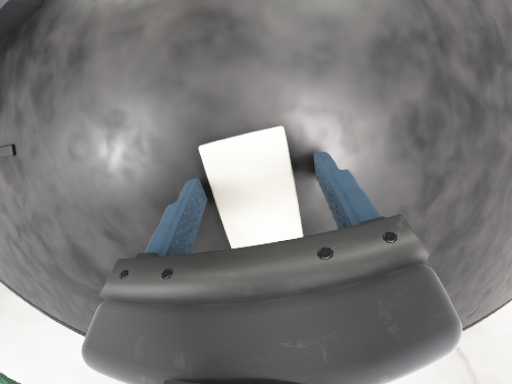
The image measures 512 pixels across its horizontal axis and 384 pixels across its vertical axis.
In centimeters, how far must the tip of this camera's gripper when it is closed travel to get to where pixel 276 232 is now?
4.7

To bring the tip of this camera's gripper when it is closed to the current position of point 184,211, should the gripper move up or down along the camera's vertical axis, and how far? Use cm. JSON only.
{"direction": "down", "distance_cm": 2.2}

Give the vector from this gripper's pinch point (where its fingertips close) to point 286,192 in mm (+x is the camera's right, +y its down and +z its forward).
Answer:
(21, 11, 2)

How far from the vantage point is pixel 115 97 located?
0.132 metres

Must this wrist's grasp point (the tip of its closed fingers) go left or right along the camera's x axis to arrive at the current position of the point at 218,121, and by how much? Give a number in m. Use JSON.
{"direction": "left", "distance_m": 0.026}

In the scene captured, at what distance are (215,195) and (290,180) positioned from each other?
0.181ft

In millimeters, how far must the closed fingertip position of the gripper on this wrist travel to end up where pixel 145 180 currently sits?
90

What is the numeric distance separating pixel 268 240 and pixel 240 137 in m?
0.084

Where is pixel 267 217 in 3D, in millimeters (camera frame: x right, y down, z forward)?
(9, 19, 162)

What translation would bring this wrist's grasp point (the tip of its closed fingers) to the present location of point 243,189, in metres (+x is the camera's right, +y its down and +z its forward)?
(-0.010, 0.009, 0.002)

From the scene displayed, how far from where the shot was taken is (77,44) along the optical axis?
0.110m

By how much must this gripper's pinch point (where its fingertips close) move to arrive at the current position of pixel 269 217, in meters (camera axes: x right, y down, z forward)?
(0.009, 0.030, 0.010)

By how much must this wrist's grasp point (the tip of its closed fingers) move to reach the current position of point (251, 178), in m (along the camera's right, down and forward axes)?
(-0.004, 0.001, -0.002)

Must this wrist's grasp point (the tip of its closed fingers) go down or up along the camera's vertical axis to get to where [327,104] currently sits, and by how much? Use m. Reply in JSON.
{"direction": "up", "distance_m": 0.049}

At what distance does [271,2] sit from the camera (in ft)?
0.349

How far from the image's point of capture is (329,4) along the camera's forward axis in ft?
0.343

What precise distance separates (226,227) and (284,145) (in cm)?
7.7

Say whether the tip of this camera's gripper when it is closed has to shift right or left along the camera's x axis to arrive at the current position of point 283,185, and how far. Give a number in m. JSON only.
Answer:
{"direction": "right", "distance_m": 0.018}

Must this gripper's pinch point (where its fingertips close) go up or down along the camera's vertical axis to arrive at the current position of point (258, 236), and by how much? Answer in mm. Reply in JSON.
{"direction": "down", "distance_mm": 46}

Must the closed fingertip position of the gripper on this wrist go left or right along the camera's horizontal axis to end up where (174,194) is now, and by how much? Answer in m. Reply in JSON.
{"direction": "left", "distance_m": 0.065}
